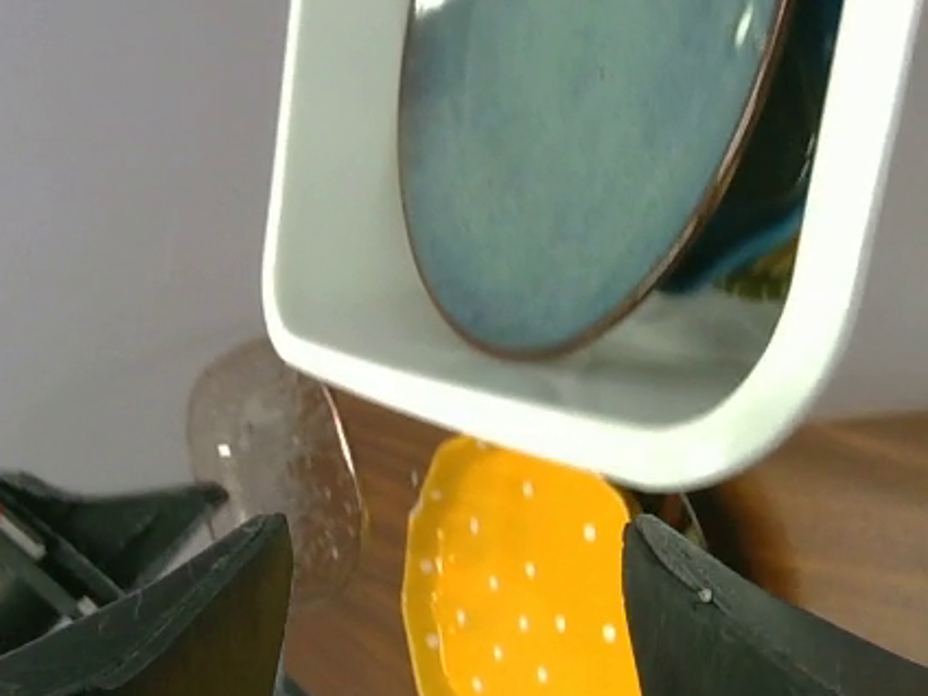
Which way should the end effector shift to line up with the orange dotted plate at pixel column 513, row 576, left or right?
right
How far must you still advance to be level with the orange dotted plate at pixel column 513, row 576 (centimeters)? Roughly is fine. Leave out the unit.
14
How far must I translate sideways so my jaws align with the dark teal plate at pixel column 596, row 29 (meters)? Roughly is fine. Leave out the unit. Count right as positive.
0.04
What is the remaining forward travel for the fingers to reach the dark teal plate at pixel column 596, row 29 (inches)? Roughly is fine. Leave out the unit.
7
